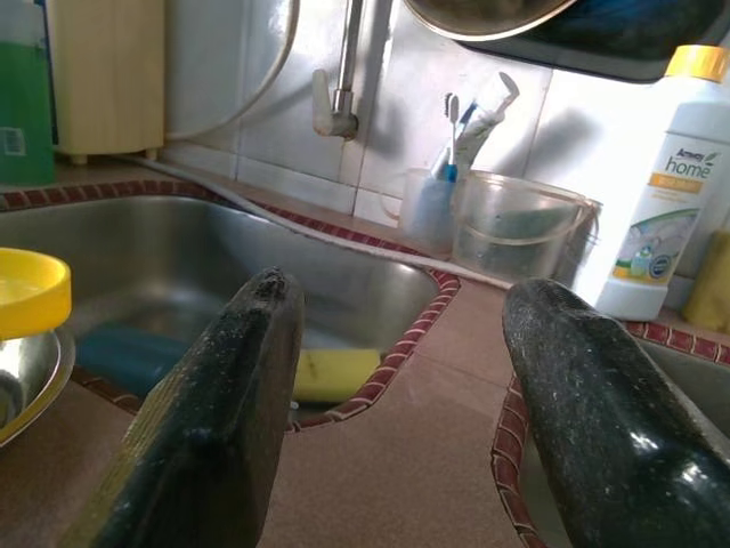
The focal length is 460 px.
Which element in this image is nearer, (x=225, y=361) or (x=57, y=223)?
(x=225, y=361)

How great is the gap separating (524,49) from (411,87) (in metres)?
0.13

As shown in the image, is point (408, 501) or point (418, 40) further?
point (418, 40)

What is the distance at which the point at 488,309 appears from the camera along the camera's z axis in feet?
1.29

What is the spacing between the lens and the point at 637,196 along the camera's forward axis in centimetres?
38.8

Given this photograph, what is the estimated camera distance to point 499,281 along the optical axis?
43.8 centimetres

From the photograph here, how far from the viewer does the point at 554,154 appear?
0.50m

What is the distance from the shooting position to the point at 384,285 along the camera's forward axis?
50.7 cm

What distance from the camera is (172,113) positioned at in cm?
68.4

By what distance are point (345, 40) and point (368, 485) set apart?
488 millimetres

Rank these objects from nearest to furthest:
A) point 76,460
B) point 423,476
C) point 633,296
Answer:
point 76,460, point 423,476, point 633,296

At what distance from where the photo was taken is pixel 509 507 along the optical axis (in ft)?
0.65

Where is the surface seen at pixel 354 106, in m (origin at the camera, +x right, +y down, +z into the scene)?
(-0.015, -0.201, 0.572)

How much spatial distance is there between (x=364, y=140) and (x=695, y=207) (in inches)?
14.19

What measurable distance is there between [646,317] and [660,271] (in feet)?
0.16

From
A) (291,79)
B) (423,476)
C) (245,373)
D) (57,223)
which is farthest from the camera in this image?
(291,79)

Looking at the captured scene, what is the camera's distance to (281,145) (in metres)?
0.63

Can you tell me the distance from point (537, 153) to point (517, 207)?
0.447 feet

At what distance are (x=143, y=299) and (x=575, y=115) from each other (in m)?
0.56

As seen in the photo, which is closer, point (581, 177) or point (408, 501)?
point (408, 501)

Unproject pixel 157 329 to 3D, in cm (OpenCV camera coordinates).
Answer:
(-25.7, 7.7, 56.0)

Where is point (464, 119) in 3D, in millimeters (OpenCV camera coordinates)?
(96, -144, 447)

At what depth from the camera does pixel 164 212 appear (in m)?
0.58
